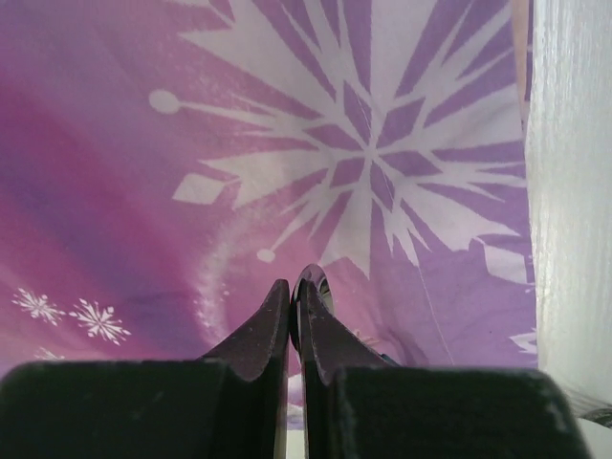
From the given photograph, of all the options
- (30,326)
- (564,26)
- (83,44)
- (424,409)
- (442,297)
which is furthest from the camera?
(30,326)

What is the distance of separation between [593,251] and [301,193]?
0.125m

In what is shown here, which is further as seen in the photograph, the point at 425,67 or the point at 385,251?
the point at 385,251

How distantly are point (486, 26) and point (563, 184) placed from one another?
68 millimetres

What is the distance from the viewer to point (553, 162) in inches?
5.16

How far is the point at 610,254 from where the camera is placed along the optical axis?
0.156 meters

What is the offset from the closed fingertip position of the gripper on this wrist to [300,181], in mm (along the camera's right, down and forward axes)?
(2, -41, 3)

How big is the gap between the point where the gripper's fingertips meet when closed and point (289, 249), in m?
0.034

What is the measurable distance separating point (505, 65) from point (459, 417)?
0.114 m

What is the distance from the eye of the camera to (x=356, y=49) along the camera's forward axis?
0.114 metres

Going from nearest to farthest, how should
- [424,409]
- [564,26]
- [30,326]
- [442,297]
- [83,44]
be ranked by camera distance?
[424,409] < [564,26] < [83,44] < [442,297] < [30,326]

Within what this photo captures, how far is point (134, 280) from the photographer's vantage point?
0.723ft

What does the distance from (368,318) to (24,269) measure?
213 mm

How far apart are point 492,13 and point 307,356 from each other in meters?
0.104

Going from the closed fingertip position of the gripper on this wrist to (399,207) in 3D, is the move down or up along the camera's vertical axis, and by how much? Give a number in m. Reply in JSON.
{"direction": "up", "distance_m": 0.031}

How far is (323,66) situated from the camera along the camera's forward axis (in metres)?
0.119

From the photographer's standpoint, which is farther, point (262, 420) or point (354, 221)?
point (354, 221)

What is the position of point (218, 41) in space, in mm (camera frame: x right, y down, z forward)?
(-28, -61, 119)

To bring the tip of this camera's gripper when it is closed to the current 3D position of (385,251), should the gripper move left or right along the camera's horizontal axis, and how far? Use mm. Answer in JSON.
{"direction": "right", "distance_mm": 40}

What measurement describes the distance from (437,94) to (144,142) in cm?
11.2

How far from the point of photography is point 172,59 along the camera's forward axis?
0.411 feet

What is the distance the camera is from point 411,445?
0.030 meters

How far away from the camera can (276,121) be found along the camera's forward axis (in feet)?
0.445

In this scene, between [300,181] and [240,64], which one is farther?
[300,181]

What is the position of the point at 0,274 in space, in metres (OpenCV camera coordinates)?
(-0.197, 0.027, 0.239)

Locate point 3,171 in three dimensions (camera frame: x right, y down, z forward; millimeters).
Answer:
(-142, -29, 174)

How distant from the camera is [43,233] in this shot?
0.202 meters
